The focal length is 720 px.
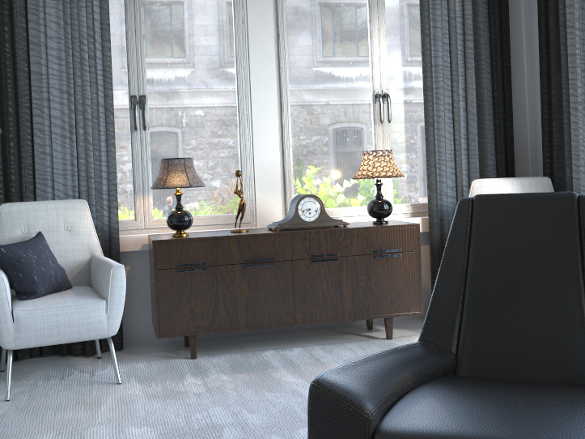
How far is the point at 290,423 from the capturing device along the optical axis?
2.61 meters

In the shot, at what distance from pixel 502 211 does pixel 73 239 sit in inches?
89.6

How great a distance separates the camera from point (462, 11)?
167 inches

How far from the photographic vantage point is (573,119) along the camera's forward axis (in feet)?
13.1

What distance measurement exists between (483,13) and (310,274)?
1914 millimetres

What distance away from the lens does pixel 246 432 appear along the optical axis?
8.32 ft

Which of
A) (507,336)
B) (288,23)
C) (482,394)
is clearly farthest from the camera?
(288,23)

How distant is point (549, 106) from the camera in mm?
4178

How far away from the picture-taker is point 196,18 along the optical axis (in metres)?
3.97

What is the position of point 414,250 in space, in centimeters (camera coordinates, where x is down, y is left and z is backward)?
(16, -64, -382)

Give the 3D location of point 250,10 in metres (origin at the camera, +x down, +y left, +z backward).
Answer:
(-1.19, 0.24, -4.02)

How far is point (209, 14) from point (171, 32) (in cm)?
24

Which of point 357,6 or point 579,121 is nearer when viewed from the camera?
point 579,121

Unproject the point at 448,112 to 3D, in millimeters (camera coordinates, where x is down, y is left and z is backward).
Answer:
(-626, -915, -4232)

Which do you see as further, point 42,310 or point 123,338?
point 123,338

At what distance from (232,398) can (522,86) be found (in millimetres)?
2755

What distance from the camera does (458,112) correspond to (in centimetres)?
422

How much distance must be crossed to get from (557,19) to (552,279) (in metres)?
2.62

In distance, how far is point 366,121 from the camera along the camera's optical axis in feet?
14.0

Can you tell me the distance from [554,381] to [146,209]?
256 centimetres

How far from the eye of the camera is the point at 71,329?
10.2 feet

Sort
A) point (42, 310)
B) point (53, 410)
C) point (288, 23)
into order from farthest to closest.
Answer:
point (288, 23), point (42, 310), point (53, 410)

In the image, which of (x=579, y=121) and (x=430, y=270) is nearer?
(x=579, y=121)
